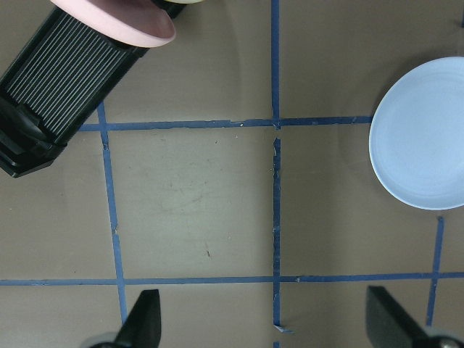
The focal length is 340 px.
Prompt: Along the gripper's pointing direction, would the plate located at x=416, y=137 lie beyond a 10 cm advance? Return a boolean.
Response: True

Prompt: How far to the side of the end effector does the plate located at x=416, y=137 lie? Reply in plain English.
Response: The arm's lateral step to align the jaws with the plate located at x=416, y=137 is 23.6 cm right.

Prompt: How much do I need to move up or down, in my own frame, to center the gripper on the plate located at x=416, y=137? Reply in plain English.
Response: In the gripper frame, the vertical correction needed to align with the plate located at x=416, y=137 is 7.5 cm up.

